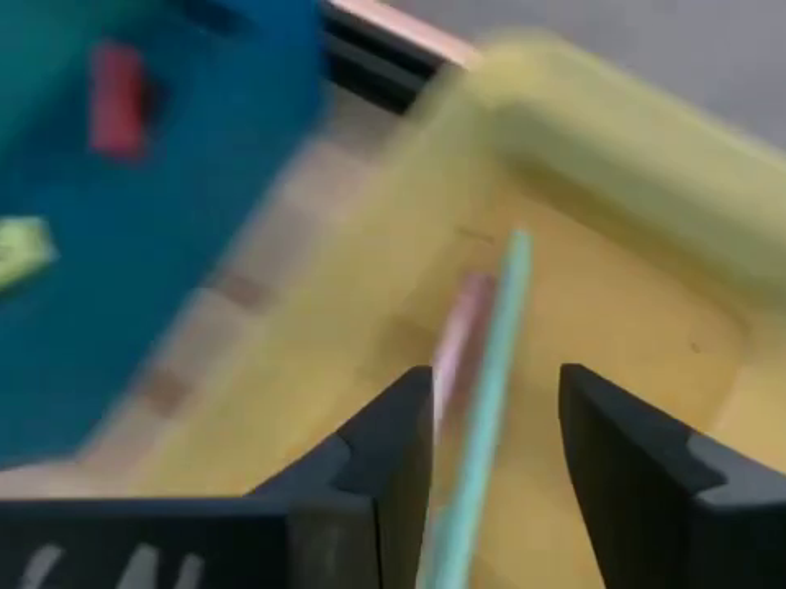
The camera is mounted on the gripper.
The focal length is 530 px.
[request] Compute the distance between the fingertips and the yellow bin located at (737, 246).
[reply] ~10.5cm
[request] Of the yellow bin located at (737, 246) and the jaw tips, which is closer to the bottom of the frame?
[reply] the jaw tips
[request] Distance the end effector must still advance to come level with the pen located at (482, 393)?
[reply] ~5.4cm
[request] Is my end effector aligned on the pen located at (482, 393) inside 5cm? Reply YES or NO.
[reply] YES
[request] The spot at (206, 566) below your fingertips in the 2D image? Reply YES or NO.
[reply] YES
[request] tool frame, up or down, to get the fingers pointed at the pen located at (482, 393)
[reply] down
